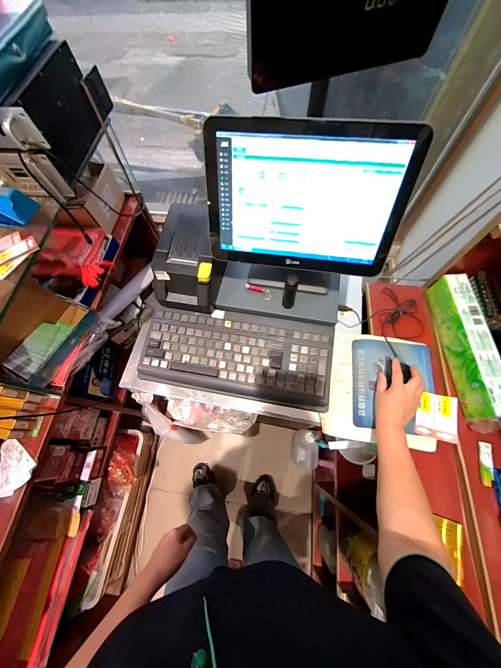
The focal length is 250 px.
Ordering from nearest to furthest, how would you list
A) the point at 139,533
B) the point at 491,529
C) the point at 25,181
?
1. the point at 491,529
2. the point at 25,181
3. the point at 139,533

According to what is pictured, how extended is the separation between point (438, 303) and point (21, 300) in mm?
975

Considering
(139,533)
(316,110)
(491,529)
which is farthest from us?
(139,533)

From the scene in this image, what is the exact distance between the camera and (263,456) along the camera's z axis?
1.22m

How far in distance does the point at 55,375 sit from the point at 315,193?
0.71m

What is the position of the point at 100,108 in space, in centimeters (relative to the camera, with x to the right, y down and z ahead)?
(-38.7, -58.0, 63.2)

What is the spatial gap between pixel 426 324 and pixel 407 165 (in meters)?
0.43

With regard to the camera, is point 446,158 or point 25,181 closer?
point 25,181

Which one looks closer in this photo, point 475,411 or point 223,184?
point 223,184

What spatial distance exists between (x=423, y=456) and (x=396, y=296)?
40.3 cm

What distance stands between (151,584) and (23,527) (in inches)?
23.96

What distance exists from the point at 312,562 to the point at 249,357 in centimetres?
104.5

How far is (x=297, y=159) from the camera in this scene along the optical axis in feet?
1.13

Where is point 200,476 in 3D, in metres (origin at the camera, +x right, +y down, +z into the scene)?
(-0.226, 0.649, 1.118)

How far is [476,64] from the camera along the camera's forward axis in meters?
0.61

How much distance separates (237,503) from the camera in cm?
113.5

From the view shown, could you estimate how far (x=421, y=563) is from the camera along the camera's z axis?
0.29 metres

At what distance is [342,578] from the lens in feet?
2.27

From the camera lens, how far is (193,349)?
509mm

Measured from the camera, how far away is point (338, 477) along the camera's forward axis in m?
0.79

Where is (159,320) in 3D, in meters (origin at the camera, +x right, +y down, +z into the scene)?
(-0.195, -0.030, 0.529)

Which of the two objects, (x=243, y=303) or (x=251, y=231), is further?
(x=243, y=303)

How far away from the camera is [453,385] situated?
21.53 inches
